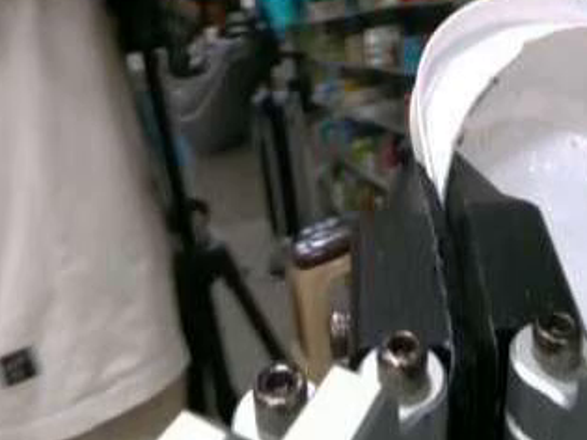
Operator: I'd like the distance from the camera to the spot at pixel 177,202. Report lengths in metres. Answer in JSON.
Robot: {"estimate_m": 0.939}
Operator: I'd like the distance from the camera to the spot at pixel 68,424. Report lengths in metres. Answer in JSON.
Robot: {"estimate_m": 0.746}
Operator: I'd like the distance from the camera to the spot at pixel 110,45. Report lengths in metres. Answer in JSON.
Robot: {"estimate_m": 0.792}
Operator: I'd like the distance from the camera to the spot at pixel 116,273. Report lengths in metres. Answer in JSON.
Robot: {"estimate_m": 0.750}
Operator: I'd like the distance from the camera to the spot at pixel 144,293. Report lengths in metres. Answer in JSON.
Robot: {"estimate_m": 0.765}
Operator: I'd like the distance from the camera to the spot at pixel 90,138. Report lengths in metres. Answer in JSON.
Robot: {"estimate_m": 0.747}
